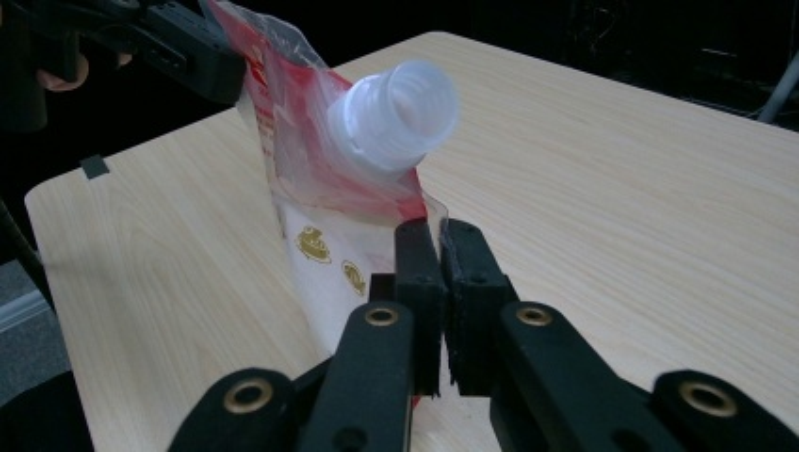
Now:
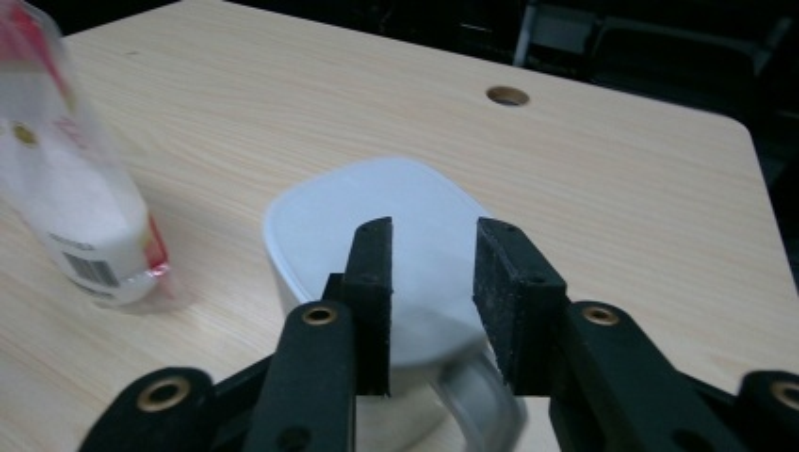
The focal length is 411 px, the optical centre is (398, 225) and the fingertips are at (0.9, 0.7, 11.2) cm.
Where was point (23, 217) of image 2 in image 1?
[307, 320]
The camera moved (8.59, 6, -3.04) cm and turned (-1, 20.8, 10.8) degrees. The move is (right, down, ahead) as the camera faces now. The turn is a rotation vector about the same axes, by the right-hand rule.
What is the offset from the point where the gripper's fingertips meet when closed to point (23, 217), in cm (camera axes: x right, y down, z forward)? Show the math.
Match in image 1: (307, 320)
Lens distortion: small
Without the rotation = (307, 320) rotated by (1, -20.8, -10.8) degrees = (154, 360)
Shift in y = 360 − 217 = 143 px
Pixels from centre = 360 − 225 = 135 px
Depth = (focal length × move down − pixels from centre × move ahead) / shift = (411 × 6 − 135 × (-3.04)) / 143 = (2466 − (-410.4)) / 143 = 2876.4 / 143 = 20.1 cm
Right of the camera ≈ -18.5 cm
Down from the camera ≈ -0.4 cm
Offset = (right, down, depth) − fingertips = (-18.5, -0.4, 20.1) − (0.9, 0.7, 11.2) = (-19.4, -1.1, 8.9) cm
If I closed now, would that point be between the fingertips? no
